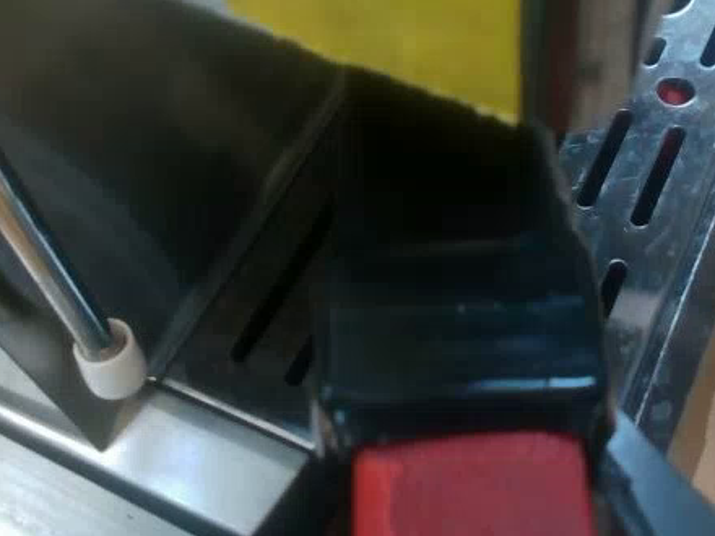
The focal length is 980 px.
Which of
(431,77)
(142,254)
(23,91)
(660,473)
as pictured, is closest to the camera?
(431,77)

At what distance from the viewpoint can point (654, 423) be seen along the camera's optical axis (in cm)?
23.5

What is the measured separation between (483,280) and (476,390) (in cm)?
1.1

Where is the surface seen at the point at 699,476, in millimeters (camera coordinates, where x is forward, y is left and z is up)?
(282, -99, -61)

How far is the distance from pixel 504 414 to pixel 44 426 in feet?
0.63

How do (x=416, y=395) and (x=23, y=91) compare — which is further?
(x=23, y=91)

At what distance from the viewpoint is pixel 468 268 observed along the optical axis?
90mm

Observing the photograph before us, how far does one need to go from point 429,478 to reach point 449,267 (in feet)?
0.06

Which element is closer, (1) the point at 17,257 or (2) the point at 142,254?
(1) the point at 17,257

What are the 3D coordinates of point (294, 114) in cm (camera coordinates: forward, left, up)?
(27.6, 1.7, 4.3)

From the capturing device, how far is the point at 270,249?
0.873 ft

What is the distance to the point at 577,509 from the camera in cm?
8.4

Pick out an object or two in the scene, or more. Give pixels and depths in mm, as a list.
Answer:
- slotted metal drip tray (709, 148): 270 mm

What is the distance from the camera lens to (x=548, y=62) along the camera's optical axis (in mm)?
66

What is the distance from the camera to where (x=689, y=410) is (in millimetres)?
242

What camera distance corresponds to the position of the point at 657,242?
0.26 metres

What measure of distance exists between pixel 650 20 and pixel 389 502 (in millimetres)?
44

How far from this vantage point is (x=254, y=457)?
24.1 centimetres
